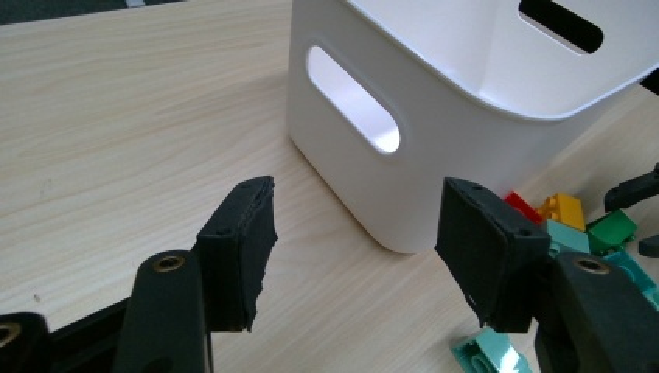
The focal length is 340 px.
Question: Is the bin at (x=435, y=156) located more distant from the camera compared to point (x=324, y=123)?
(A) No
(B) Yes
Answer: (A)

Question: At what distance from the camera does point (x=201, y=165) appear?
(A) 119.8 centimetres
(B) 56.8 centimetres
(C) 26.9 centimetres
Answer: (C)

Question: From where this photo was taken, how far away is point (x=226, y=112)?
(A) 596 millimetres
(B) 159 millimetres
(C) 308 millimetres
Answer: (C)

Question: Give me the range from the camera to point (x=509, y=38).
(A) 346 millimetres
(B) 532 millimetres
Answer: (A)

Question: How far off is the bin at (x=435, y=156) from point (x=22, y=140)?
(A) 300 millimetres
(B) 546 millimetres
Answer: (A)

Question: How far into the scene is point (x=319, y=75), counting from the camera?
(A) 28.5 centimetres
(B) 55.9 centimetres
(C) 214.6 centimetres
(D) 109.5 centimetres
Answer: (A)

